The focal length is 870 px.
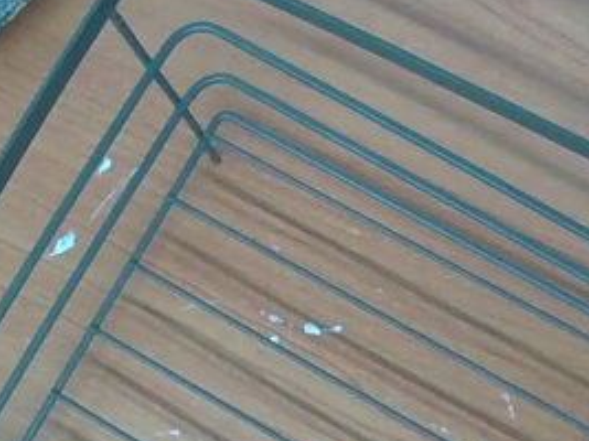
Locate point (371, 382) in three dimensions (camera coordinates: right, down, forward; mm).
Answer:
(31, 66, 348)

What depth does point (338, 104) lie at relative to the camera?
1.227 ft

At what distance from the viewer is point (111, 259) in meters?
0.373

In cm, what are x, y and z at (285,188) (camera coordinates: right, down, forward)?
(-0.4, -1.3, 37.0)

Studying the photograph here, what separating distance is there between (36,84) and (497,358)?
0.233m

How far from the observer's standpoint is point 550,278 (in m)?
0.349

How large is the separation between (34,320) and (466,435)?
7.40 inches

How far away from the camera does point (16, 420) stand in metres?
0.362

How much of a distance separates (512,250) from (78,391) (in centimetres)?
19.1

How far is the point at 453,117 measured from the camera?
0.367m

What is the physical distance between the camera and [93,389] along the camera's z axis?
361 mm

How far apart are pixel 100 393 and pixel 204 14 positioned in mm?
171

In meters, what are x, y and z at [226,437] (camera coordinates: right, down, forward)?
(-0.028, 0.089, 0.350)

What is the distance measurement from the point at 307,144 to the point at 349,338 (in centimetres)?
8.5

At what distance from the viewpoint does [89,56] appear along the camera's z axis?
0.392 m

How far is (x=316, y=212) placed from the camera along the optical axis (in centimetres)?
36.6

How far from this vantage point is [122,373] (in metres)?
0.361

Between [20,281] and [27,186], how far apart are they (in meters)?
0.095
